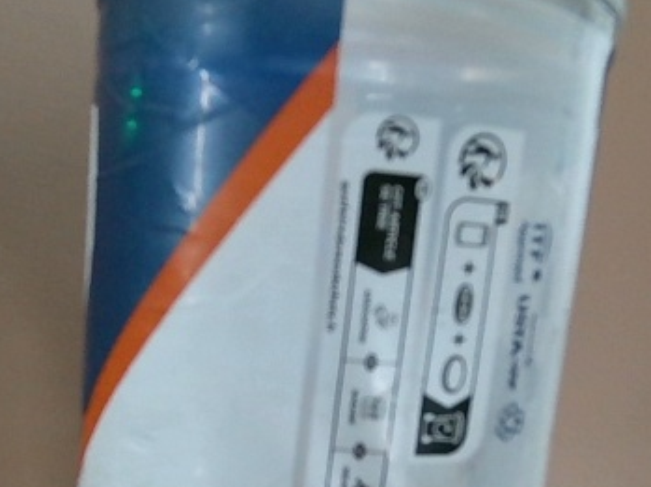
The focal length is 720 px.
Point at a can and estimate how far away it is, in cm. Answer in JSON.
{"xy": [349, 84], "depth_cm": 8.1}
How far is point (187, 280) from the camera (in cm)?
8.6
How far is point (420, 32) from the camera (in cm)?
8.2
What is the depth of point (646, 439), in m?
0.294
